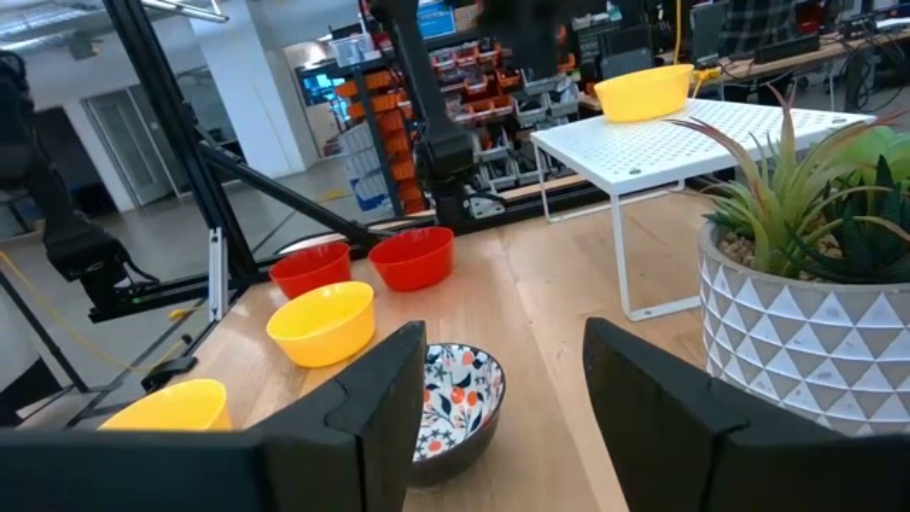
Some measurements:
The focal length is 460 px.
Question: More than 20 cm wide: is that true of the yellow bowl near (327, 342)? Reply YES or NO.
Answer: NO

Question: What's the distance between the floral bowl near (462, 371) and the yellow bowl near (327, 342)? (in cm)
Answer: Around 17.8 cm

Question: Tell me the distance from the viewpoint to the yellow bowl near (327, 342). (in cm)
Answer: Around 46.1 cm

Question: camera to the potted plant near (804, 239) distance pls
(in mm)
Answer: Around 221 mm

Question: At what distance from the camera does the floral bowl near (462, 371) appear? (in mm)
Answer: Around 344 mm

